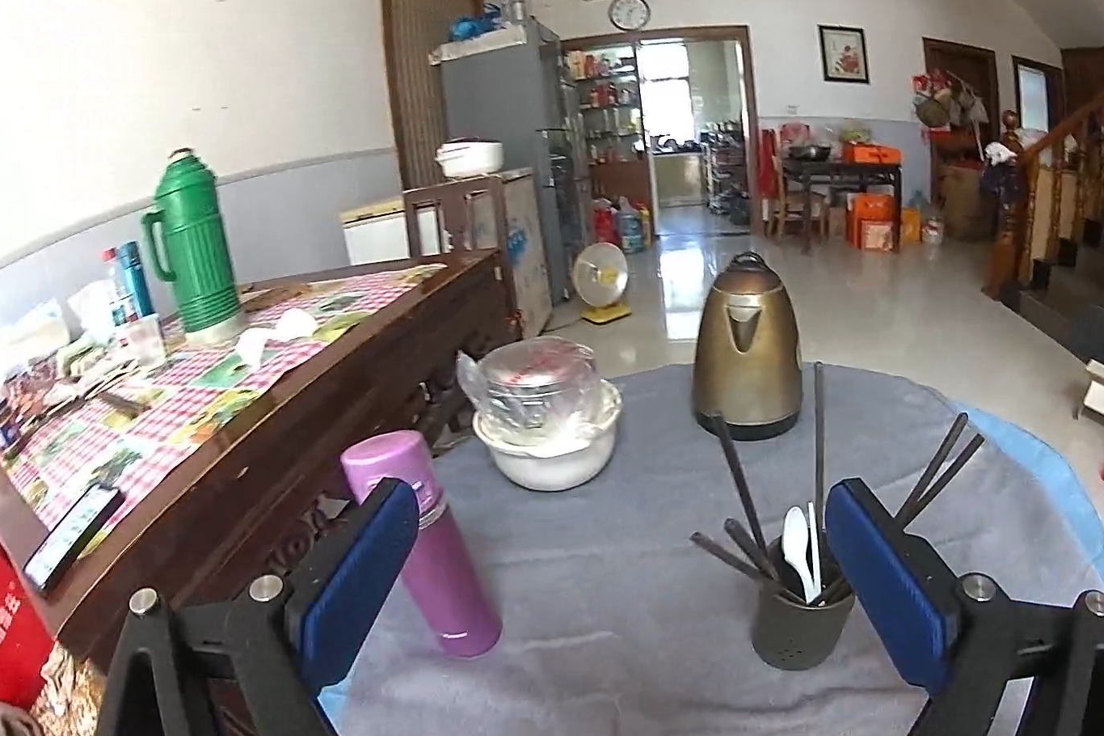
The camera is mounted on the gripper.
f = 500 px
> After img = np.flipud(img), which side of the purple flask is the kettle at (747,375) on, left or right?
right
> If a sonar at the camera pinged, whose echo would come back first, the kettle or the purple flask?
the purple flask
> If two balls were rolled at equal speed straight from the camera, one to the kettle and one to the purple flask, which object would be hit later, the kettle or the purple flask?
the kettle
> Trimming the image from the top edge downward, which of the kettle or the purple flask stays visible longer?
the purple flask
